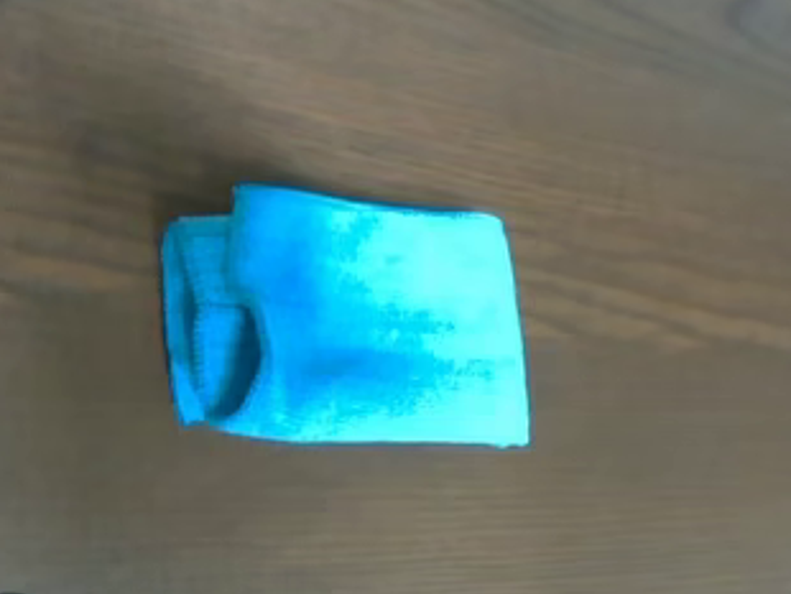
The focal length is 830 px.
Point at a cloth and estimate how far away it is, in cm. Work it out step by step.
Pixel: (350, 317)
Edges: (165, 310), (520, 319)
Apparent size = sqrt((520 - 165)^2 + (319 - 310)^2) = 355 px
Real size ≈ 15.8 cm
Distance from the camera = focal length * real size / apparent size = 830 * 15.8 / 355 = 36.9 cm
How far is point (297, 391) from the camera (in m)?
0.309
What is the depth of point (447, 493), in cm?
38.6
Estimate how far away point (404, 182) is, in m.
0.424
